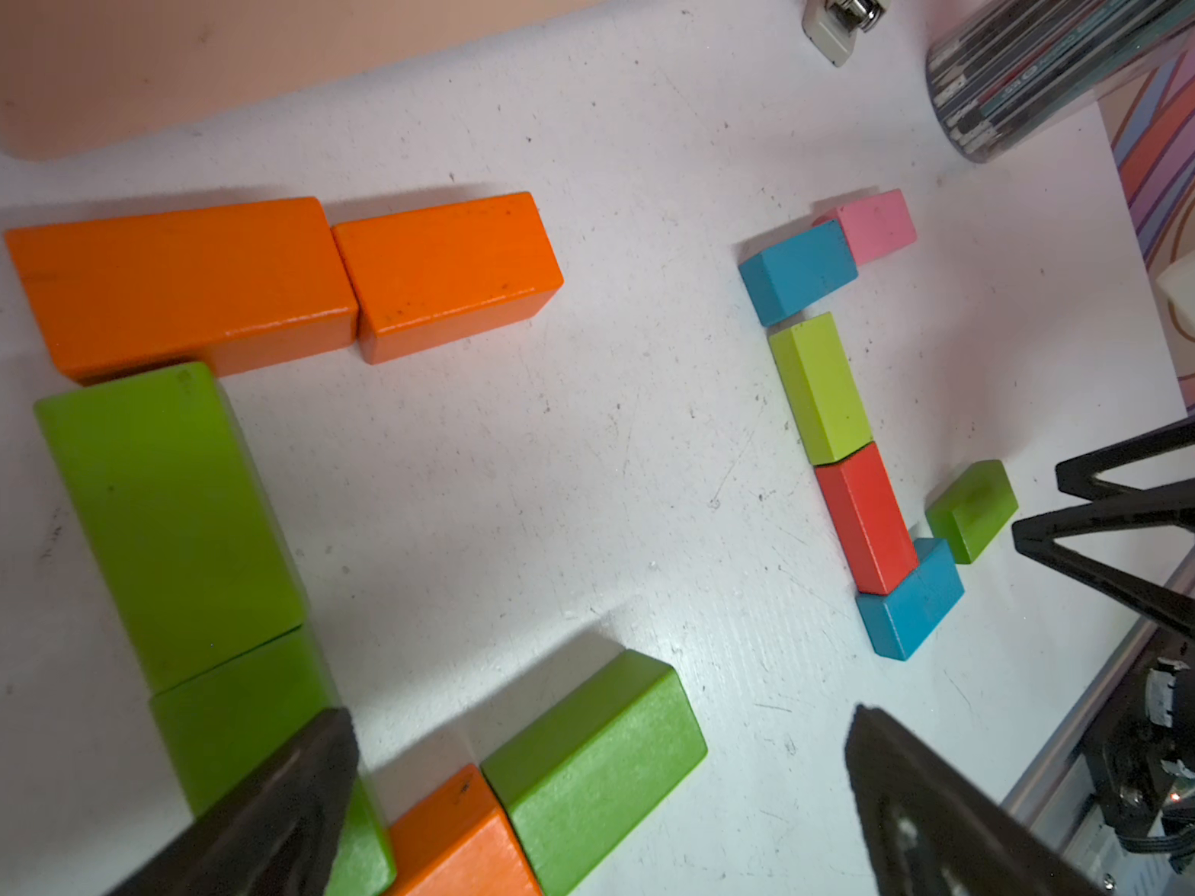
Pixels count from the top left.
Looking at the green block @ (581,776) and the blue block @ (799,268), what sits nearer the lens is the green block.
The true width of the blue block @ (799,268) is twenty-eight millimetres.
A ruler laid along the green block @ (581,776) would read about fifty-eight millimetres.
The breadth of the orange block @ (220,287) is about thirty-one millimetres.
